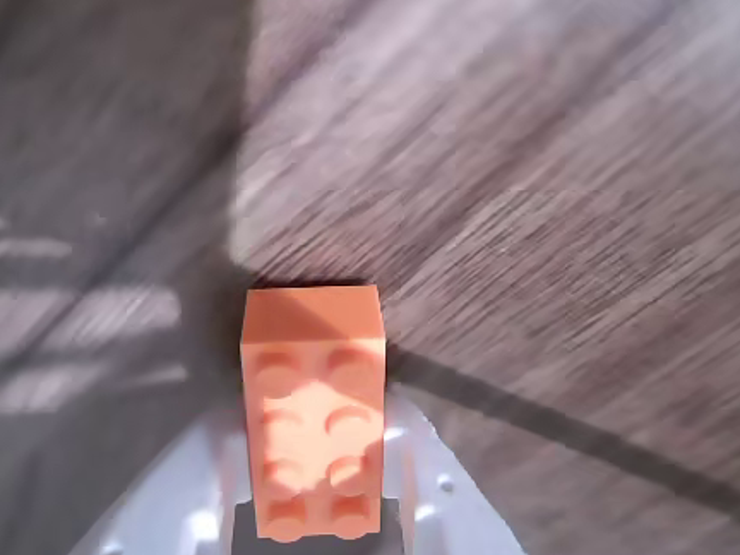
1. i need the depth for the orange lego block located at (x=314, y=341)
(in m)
0.08 metres.
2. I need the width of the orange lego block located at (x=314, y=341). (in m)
0.02 metres.
